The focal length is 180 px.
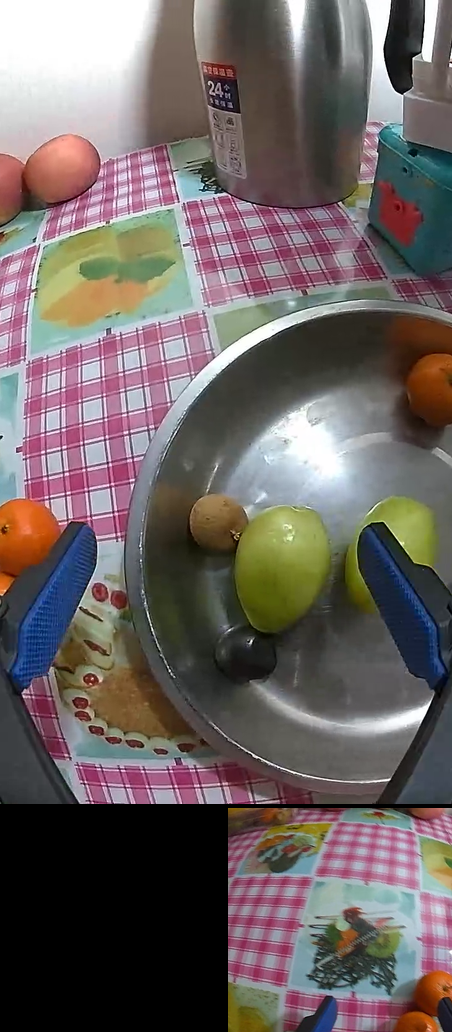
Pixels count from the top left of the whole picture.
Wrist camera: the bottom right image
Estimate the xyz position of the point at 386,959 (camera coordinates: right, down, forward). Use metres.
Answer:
(0.043, 0.037, 0.162)

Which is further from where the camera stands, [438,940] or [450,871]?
[450,871]

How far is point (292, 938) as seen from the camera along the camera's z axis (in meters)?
0.178

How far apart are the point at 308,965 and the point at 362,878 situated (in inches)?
4.44

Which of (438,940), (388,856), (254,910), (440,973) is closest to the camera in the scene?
(440,973)

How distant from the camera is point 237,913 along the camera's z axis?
7.76 inches

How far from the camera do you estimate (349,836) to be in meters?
0.246

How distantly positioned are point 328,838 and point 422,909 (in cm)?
16.5

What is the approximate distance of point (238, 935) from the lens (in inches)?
7.24

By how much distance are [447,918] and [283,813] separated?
0.299 meters

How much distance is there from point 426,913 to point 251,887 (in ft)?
0.700

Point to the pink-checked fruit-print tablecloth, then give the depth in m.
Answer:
[371,854], 0.225 m

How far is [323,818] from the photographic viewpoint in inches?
11.07

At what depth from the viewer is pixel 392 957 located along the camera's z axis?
0.163 m

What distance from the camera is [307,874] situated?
214 mm

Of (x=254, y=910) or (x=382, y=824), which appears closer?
(x=254, y=910)

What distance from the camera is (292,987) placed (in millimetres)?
155

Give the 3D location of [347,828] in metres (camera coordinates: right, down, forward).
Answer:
(0.004, -0.140, 0.257)
